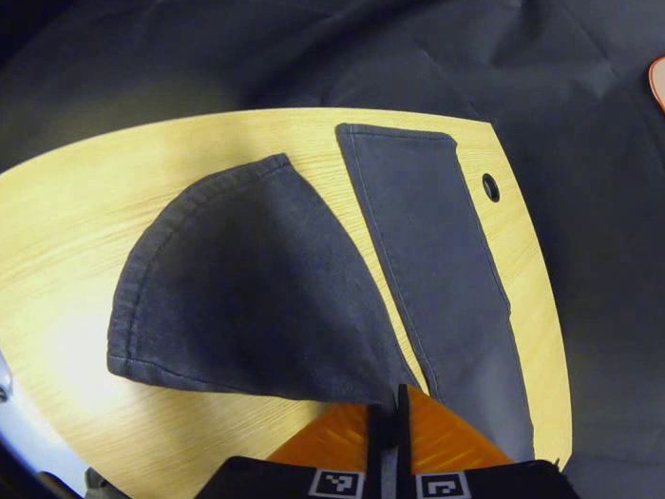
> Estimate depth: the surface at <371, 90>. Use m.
Roughly 0.752m from the viewpoint.
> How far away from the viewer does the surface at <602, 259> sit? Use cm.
Roughly 48.1cm.
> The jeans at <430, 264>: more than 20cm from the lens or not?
yep
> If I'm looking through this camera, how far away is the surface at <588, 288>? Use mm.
The depth is 524mm.
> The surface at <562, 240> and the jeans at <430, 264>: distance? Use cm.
48.4cm or so.
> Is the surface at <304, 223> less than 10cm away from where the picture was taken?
nope
